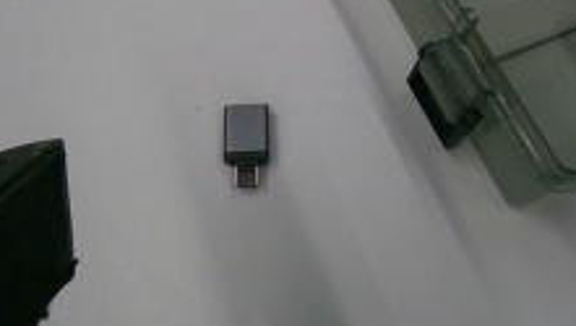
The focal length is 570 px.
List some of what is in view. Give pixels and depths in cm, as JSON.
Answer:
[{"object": "adapter", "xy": [243, 131], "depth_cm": 17.8}]

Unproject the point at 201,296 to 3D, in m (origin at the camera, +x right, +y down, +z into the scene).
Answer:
(-0.025, 0.039, 0.171)

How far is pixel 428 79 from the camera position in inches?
6.57

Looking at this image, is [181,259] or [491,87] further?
[181,259]

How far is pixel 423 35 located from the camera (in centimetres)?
17.8

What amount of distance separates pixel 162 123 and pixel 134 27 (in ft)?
0.129

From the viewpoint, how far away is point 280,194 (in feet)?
0.590

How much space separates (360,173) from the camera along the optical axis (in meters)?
0.181

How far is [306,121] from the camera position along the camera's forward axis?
0.187 m

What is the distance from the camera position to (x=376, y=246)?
17.4 cm

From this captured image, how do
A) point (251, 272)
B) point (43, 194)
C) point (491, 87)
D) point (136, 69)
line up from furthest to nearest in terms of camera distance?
1. point (136, 69)
2. point (251, 272)
3. point (491, 87)
4. point (43, 194)

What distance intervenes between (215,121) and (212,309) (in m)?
0.059

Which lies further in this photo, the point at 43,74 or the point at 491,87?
the point at 43,74

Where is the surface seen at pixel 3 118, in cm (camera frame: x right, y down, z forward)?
(-9.5, -1.5, 18.9)

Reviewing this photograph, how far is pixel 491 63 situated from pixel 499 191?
0.162 ft

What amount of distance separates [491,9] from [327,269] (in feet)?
0.289

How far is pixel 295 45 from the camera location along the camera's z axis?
0.195 metres

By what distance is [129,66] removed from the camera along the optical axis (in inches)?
7.65
